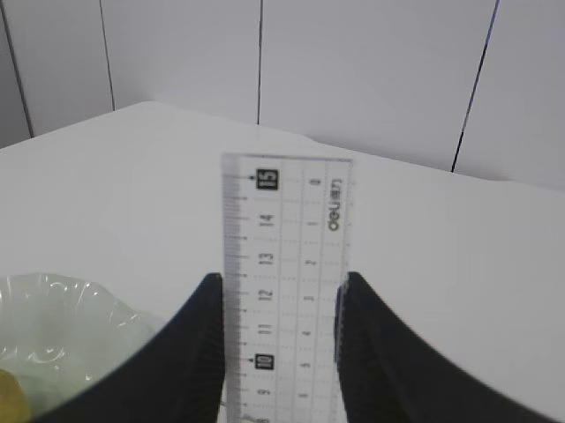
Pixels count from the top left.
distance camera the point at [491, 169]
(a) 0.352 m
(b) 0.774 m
b
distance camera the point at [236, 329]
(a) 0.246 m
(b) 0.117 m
b
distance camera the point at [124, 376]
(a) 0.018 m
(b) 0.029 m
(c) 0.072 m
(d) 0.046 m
c
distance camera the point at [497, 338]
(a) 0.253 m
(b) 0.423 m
b
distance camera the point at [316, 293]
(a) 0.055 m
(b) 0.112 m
b
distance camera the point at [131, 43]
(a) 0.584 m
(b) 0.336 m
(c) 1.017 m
c
